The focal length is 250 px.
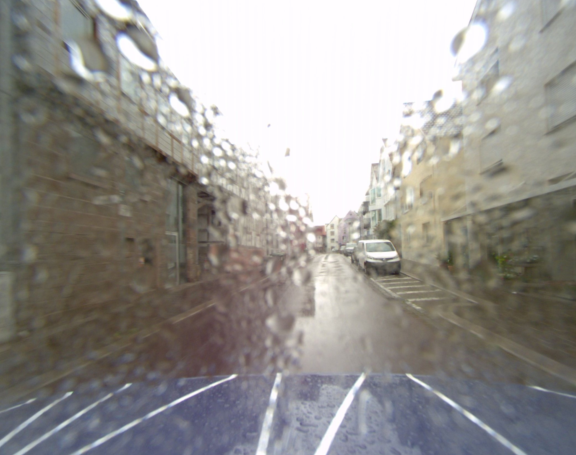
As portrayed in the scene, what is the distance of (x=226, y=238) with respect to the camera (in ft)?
47.8

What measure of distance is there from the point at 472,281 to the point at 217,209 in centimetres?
1198

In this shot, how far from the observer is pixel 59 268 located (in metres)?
4.93

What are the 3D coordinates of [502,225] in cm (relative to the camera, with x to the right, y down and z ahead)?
(790, -3, 962)

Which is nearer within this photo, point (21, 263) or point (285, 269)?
point (21, 263)

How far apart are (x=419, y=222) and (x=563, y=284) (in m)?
11.5

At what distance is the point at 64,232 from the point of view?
5.13 m

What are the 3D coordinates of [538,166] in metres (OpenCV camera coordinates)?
(6.95, -1.65, 7.41)

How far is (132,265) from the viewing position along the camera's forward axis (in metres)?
7.03

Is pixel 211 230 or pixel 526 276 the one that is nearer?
pixel 526 276

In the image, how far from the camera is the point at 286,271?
17346 mm

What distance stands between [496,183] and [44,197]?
13.3 m

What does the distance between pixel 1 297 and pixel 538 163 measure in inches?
482

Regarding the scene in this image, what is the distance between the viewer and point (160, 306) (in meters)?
6.98

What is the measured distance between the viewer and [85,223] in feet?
18.5

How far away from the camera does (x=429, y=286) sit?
9.57 m

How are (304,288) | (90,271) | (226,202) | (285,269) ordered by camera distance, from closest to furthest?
(90,271) < (304,288) < (226,202) < (285,269)

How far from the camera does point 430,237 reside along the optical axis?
16.5 m

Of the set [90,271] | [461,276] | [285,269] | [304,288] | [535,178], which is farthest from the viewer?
[285,269]

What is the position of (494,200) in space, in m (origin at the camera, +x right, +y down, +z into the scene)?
(7.68, -0.96, 9.82)

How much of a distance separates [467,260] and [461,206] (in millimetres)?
3941

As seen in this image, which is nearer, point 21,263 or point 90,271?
point 21,263

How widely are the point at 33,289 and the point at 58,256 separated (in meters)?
0.75
